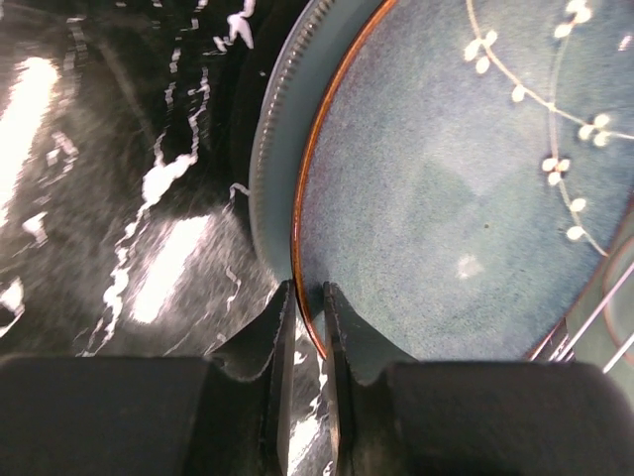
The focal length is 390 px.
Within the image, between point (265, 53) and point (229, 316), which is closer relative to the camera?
point (265, 53)

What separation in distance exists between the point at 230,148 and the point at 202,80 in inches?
1.18

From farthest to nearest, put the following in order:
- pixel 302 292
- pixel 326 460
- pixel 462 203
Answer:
1. pixel 326 460
2. pixel 462 203
3. pixel 302 292

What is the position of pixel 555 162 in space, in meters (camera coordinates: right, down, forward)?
(0.125, -0.042, 0.203)

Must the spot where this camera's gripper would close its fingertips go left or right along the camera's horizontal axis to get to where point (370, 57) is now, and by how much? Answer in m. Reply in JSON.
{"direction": "right", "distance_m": 0.020}

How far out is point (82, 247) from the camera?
6.52 inches

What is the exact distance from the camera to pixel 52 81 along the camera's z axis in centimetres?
13.9

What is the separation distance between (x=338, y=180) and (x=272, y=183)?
0.085 ft

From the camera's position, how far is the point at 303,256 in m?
0.15

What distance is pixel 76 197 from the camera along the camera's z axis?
15.7 centimetres

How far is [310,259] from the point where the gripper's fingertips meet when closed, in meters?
0.01

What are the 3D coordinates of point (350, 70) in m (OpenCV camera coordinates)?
(0.011, -0.059, 0.133)

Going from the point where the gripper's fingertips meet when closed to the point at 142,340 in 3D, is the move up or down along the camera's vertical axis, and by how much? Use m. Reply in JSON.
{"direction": "down", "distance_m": 0.031}

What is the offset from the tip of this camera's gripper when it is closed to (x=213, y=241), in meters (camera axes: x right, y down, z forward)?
(-0.050, -0.019, 0.040)

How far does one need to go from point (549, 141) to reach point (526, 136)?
0.01m

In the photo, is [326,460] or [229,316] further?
[326,460]

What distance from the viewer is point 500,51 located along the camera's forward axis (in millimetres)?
165

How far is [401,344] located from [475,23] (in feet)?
0.49

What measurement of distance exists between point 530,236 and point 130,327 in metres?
0.22

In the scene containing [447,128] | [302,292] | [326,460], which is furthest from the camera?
[326,460]

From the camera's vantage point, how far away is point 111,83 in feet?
0.48

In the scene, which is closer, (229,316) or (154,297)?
(154,297)

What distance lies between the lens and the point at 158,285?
18.7 cm

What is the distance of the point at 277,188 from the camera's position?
0.467 feet

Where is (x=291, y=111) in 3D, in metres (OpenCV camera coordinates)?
(-0.009, -0.046, 0.135)

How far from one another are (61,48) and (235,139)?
70mm

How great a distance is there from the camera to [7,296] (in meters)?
0.16
